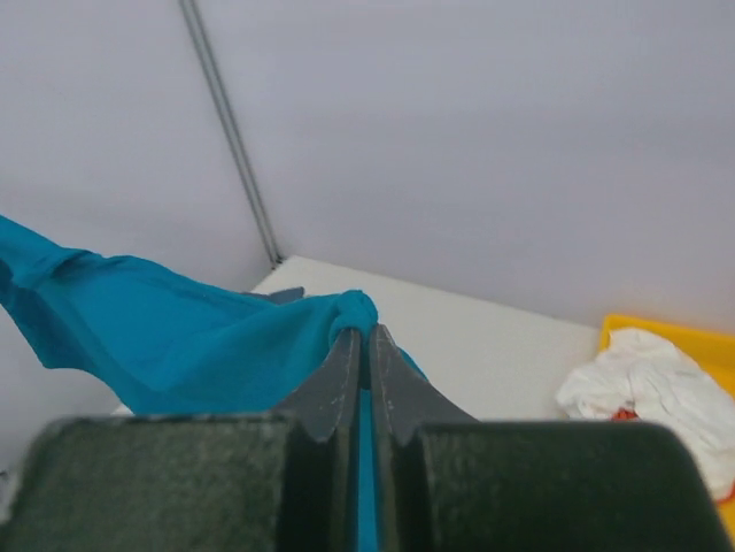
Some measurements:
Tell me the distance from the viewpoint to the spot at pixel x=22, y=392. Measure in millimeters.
The spot at pixel x=22, y=392 has a depth from the camera of 816 mm.
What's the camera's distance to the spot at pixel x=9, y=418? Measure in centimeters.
The distance between the lens and the spot at pixel x=9, y=418 is 81.0 cm.
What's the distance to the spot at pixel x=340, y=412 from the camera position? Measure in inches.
Looking through the camera, the spot at pixel x=340, y=412 is about 3.1 in away.
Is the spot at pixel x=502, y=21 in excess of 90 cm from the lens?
No.
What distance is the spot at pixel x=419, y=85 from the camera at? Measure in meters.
The z-distance from the camera to the spot at pixel x=419, y=85 is 0.759 m.
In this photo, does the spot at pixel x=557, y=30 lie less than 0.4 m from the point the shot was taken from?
No.
